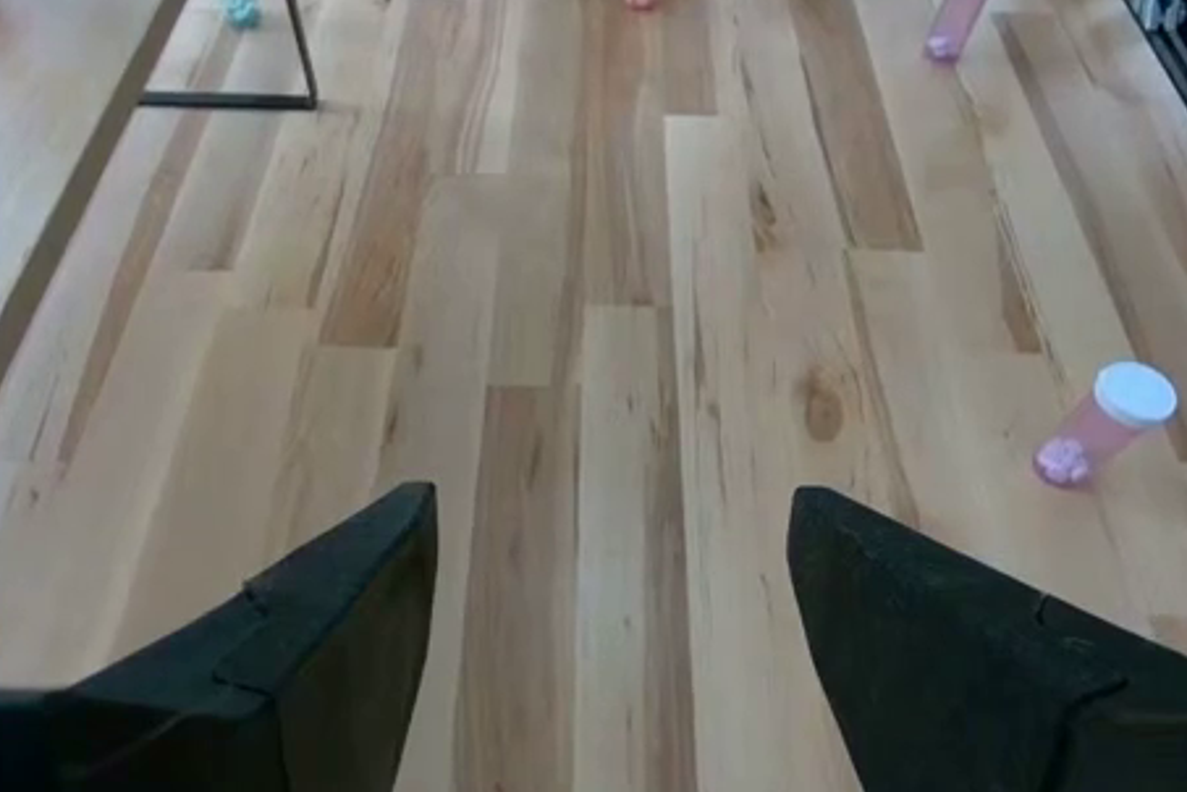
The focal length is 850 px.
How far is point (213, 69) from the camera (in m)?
0.519
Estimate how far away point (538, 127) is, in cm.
48.9
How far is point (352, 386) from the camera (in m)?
0.389
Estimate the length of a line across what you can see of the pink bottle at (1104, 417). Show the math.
Real span ≈ 6.7 cm
Edge pixels: (1035, 471), (1160, 375)
Span in pixels = √((1160 − 1035)² + (471 − 375)²) = 158 px
